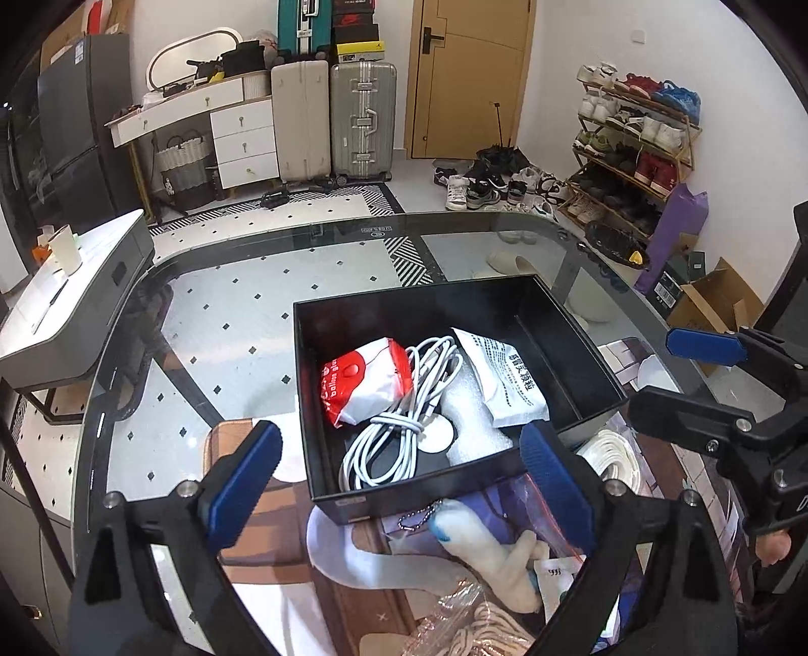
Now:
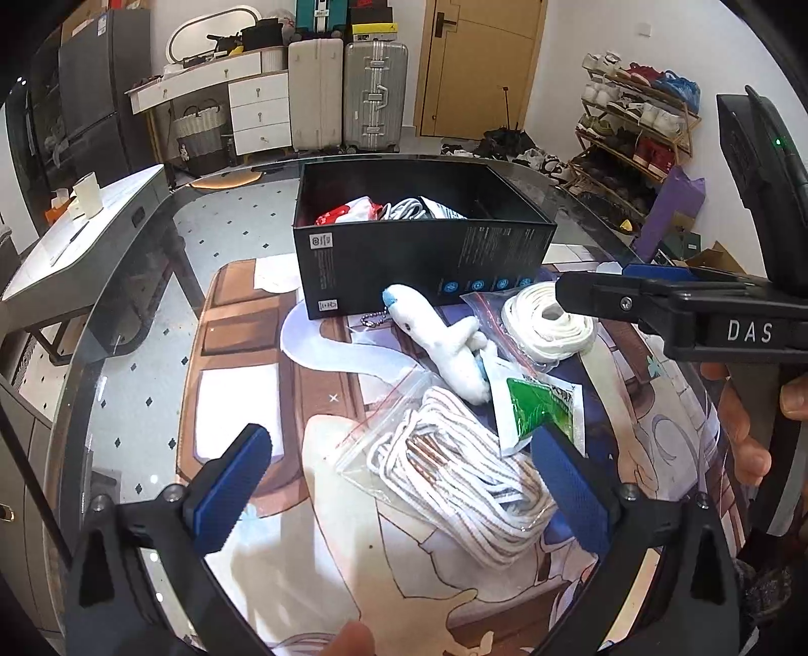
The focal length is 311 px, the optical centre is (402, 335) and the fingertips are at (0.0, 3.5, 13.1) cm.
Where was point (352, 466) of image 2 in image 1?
out of view
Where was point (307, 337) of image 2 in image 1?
[338, 548]
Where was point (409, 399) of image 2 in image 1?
[462, 617]
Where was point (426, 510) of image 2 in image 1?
out of view
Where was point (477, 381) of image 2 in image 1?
[531, 600]
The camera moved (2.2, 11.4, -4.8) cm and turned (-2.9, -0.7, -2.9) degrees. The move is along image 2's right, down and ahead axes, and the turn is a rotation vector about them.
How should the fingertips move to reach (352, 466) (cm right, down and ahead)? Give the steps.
Match in image 1: out of view, so can't triangulate
Depth ≈ 14.8 cm
Right of the camera ≈ -2.5 cm
Down from the camera ≈ 6.8 cm
From the fingertips = (right, down, depth) − fingertips = (-2.5, 6.8, 14.8) − (0.0, 3.5, 13.1) = (-2.5, 3.3, 1.7) cm
If I closed now, would that point be between the fingertips? no
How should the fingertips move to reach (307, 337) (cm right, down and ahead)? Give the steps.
Match in image 1: (338, 548)
Lens distortion: too large to triangulate
Depth ≈ 20.1 cm
Right of the camera ≈ -6.4 cm
Down from the camera ≈ 0.1 cm
From the fingertips = (right, down, depth) − fingertips = (-6.4, 0.1, 20.1) − (0.0, 3.5, 13.1) = (-6.4, -3.4, 7.0) cm
If I closed now, would that point be between the fingertips? no
